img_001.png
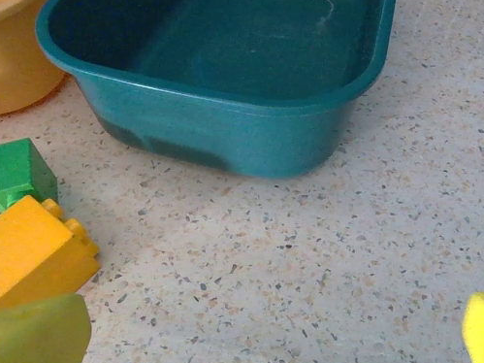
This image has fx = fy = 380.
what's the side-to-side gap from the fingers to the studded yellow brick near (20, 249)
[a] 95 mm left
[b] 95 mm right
[a]
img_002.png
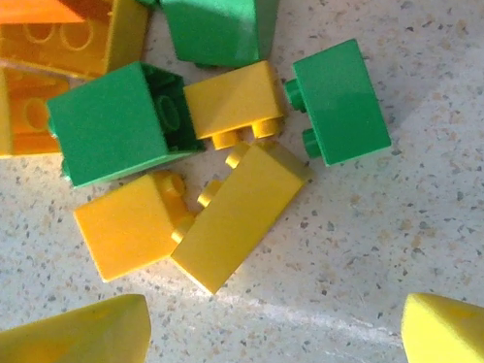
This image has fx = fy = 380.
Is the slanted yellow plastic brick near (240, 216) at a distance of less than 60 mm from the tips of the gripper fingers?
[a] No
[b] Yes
[b]
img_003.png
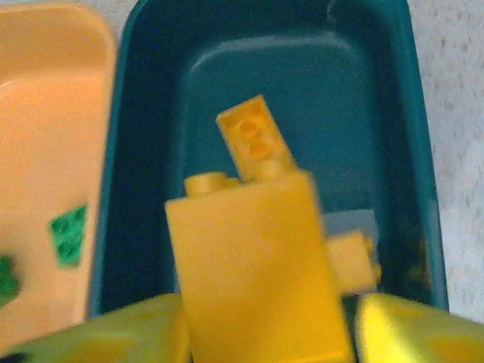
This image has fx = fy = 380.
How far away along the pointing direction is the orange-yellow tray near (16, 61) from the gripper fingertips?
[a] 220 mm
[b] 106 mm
[a]
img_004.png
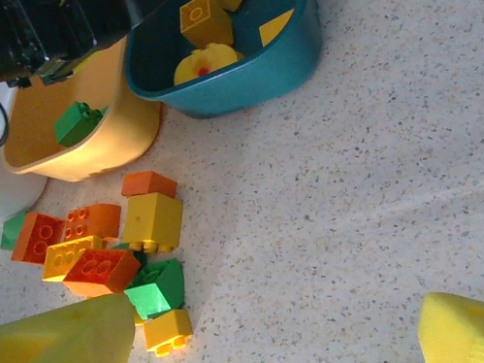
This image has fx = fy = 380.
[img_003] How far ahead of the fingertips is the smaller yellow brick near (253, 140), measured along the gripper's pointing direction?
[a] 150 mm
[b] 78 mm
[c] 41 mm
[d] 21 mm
[a]
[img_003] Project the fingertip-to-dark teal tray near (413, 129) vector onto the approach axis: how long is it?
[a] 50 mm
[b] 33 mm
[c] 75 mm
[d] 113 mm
[d]
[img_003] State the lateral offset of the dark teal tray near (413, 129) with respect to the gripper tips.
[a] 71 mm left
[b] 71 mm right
[b]
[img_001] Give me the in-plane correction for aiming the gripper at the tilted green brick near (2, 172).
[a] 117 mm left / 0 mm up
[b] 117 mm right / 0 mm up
[a]
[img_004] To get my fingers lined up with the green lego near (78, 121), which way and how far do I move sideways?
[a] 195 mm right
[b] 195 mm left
[b]
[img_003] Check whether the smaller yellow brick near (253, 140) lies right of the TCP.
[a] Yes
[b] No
[b]
